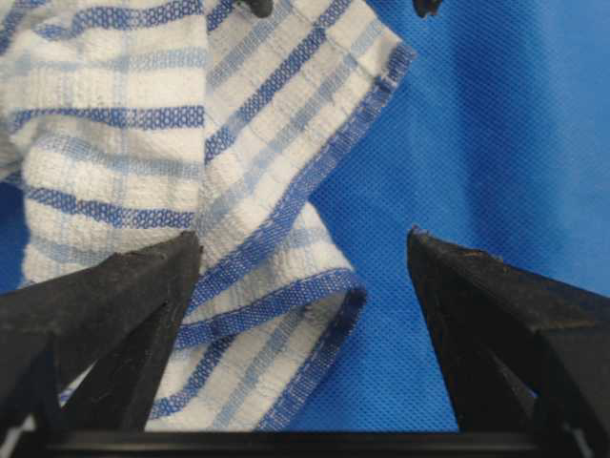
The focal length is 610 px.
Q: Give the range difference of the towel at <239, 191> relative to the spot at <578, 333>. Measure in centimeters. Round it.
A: The towel at <239, 191> is 8 centimetres farther back.
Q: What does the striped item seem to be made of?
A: It seems to be made of woven fabric.
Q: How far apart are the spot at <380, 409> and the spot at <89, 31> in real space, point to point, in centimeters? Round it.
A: approx 13 centimetres
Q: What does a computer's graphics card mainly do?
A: It mainly produces the images that are shown on the screen.
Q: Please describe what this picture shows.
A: A white cloth with blue stripes lies crumpled on a blue surface, with the dark fingers of a gripper on either side of it.
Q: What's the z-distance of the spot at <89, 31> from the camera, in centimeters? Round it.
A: 16 centimetres from the camera.
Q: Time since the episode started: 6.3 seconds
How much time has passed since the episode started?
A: 6.3 seconds have passed since the episode started.
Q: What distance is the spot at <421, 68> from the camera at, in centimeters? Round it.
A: About 19 centimetres.
